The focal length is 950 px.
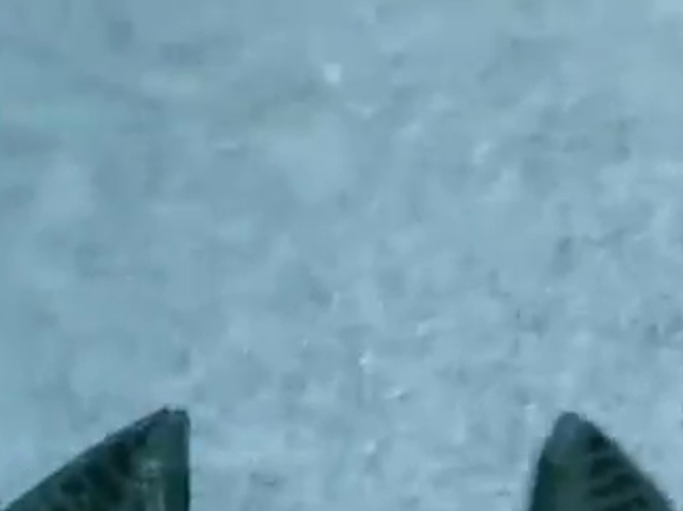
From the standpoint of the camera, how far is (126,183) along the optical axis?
0.214 meters

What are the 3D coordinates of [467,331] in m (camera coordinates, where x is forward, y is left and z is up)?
(0.222, -0.029, -0.018)

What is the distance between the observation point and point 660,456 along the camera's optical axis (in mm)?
228

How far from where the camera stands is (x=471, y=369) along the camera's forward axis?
0.731 ft

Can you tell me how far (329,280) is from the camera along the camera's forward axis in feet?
0.717

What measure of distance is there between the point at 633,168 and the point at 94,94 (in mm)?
123

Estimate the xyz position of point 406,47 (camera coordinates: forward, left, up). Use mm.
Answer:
(219, -14, 47)

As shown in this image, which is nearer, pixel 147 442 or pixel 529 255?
pixel 147 442

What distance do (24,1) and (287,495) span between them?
0.127m

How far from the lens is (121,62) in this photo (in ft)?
0.698

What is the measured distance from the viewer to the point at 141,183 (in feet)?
0.703

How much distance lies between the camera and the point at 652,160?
225 millimetres

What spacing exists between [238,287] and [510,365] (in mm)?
65

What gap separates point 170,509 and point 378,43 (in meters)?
0.136

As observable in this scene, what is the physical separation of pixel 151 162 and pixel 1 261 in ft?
0.135

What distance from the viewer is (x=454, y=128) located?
8.67 inches

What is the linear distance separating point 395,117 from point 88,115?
7.0 centimetres

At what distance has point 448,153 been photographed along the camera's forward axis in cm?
22.0

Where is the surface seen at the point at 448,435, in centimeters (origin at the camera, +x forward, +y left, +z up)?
(22.3, -2.5, -4.2)

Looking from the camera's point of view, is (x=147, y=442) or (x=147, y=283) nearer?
(x=147, y=442)
